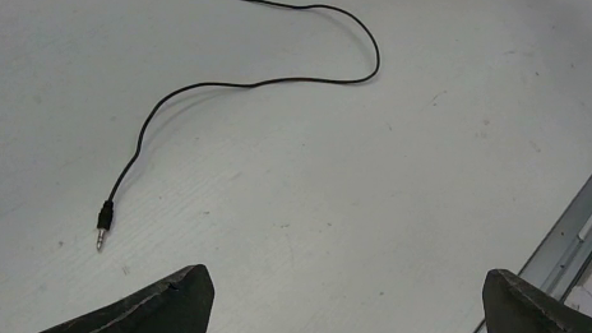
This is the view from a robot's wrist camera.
> Along the approach direction, how far is the small plug past the fingertips? Reply in plain English.
In the gripper's forward direction, the gap from the tips to the small plug measures 5.2 inches.
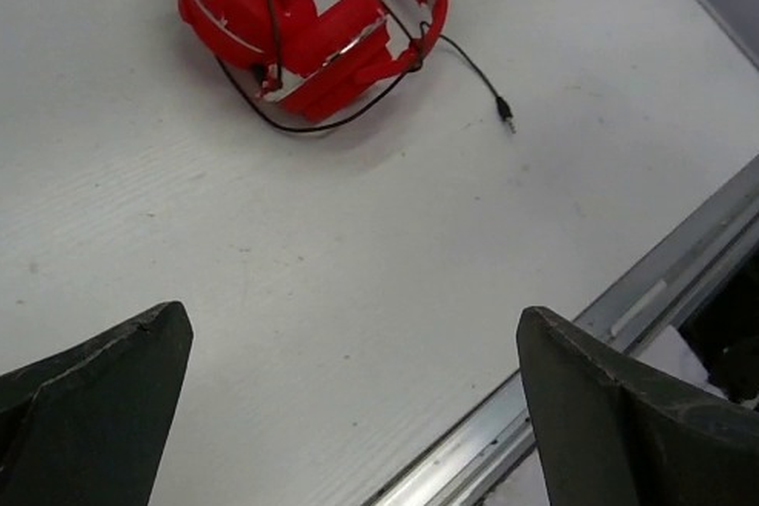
> Along the approach direction, how far is the headphones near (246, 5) past the fingertips? Reply in plain English.
In the gripper's forward direction, the gap from the tips to the headphones measures 9.2 inches.
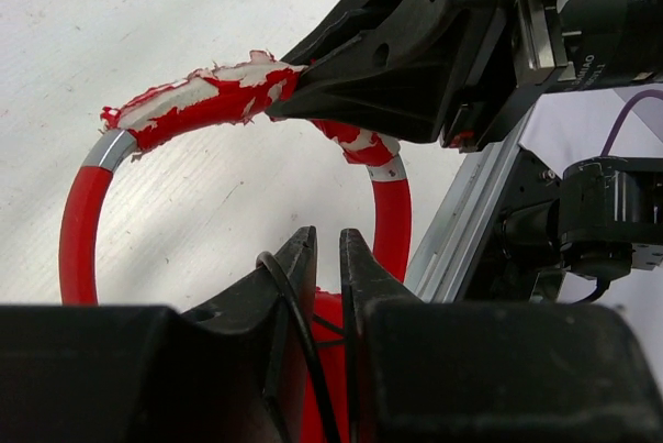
> Along the approach direction, how far is the peeling red-and-white headband past the fingertips? Reply in plain English.
In the gripper's forward direction, the gap from the tips to the peeling red-and-white headband measures 1.7 inches.
